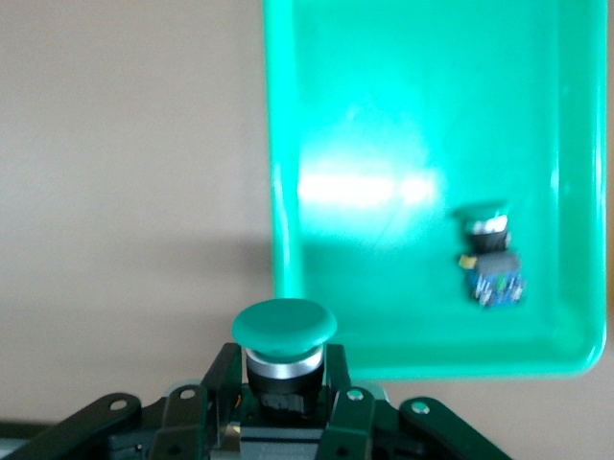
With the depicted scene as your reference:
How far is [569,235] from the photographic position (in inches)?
11.67

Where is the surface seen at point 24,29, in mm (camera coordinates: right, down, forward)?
(-238, -170, 309)

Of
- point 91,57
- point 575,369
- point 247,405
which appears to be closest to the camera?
point 247,405

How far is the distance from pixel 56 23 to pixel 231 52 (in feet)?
0.493

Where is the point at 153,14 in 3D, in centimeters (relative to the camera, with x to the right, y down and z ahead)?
(-12.9, -18.0, 30.5)

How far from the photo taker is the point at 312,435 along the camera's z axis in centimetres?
12.0

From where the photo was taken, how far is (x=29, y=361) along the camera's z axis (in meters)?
0.320

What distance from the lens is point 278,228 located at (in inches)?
11.29

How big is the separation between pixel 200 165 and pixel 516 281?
26.4 centimetres

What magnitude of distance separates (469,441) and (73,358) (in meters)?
0.338

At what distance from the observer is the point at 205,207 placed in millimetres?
310

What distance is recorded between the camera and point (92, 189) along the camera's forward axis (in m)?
0.313

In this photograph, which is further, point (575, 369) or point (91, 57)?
point (91, 57)

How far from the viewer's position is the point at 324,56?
302 millimetres

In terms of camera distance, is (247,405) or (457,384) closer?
(247,405)

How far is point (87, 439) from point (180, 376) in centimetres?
23.7

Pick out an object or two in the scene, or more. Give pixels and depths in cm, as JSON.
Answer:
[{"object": "green button", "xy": [283, 326], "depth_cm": 13.4}]

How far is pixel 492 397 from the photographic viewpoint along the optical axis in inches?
12.17
